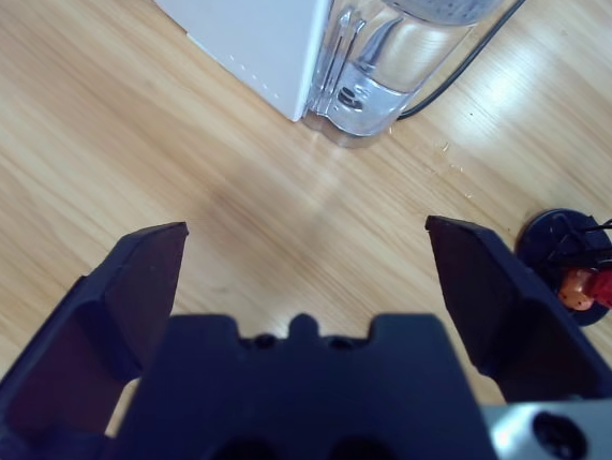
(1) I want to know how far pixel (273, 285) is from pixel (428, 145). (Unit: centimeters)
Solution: Approx. 19.6 centimeters.
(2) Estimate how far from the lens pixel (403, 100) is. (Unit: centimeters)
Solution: Approx. 23.1 centimeters.
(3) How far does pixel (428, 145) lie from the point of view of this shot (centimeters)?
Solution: Approx. 30.6 centimeters.
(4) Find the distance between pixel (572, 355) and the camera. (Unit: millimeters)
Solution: Approx. 62 millimeters.
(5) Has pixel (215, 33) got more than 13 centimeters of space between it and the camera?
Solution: Yes.
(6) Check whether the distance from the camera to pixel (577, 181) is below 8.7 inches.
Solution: No.
